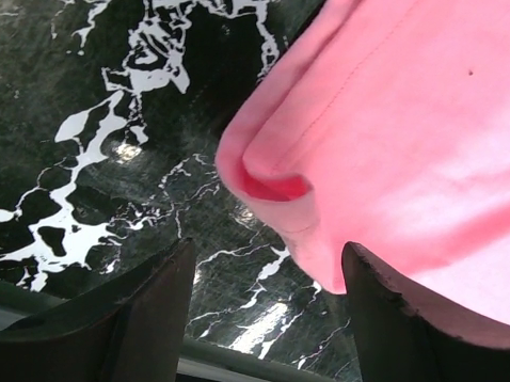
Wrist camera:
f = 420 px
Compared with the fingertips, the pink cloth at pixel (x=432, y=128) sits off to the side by 2.8 inches right.
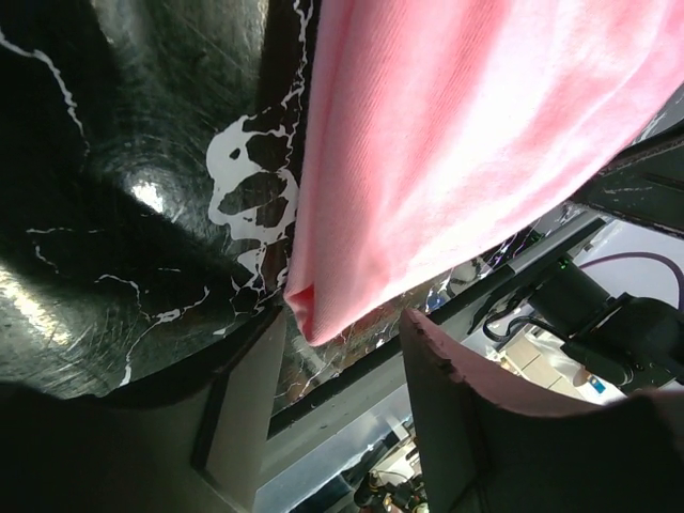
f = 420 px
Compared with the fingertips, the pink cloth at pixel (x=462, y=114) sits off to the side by 1.2 inches right.
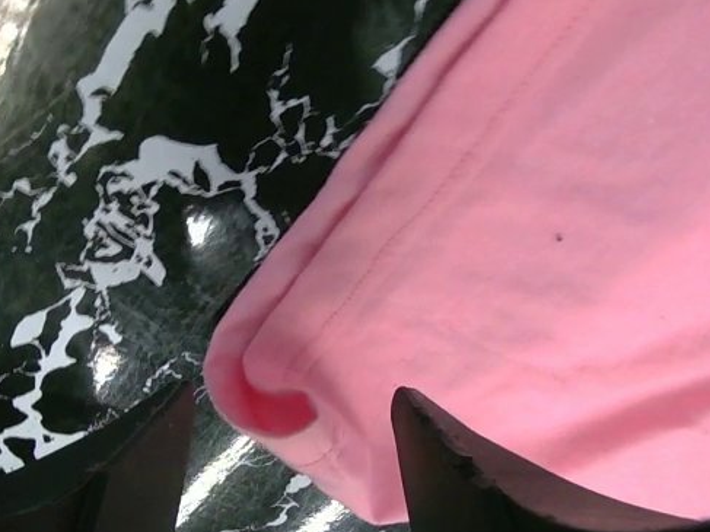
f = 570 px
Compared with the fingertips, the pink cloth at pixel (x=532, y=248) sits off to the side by 2.8 inches right.
